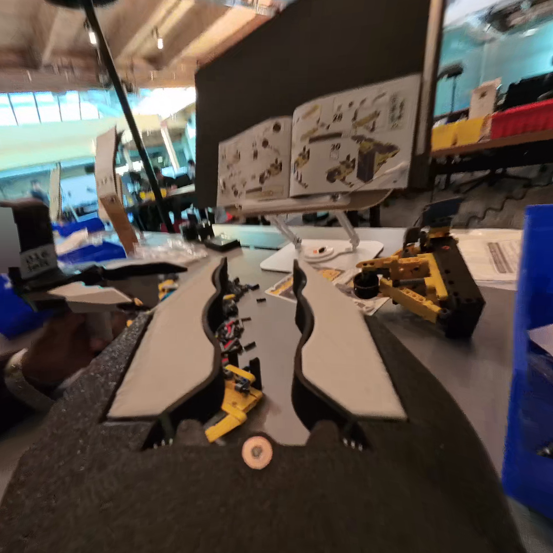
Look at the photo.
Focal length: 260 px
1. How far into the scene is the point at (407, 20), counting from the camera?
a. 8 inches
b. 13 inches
b.
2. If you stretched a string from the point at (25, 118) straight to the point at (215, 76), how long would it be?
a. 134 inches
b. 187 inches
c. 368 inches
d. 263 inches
d.
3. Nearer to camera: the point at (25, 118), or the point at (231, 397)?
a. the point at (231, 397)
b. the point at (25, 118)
a.
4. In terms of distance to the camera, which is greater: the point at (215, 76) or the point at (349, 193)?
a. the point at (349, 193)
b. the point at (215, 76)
b.
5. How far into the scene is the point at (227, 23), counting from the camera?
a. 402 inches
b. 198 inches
b.
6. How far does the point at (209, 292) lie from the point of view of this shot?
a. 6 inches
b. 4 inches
b.
